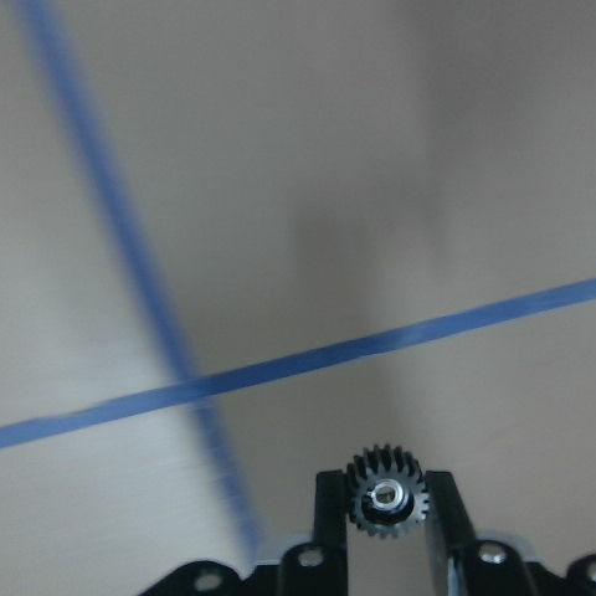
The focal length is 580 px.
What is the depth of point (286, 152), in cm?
23.6
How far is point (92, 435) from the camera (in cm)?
26.1
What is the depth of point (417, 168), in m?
0.24
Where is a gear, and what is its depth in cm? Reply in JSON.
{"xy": [388, 491], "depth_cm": 14.7}
